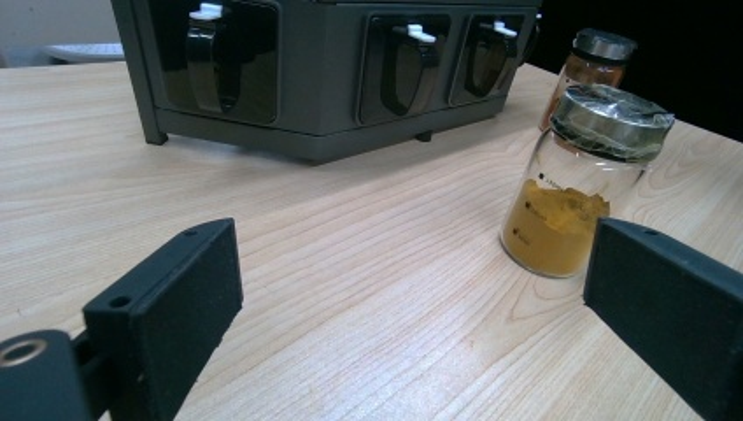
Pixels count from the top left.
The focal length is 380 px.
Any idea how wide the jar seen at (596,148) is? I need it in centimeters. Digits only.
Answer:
5.6
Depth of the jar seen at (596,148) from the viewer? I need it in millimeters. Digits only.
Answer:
195
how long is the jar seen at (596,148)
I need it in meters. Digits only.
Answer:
0.114
